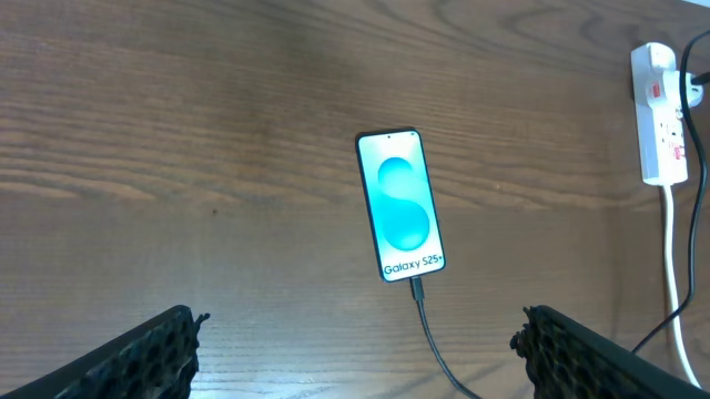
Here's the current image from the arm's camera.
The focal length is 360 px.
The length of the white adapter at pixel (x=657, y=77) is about 0.203 m.
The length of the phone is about 0.158 m.
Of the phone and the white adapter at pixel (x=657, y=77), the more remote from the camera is the white adapter.
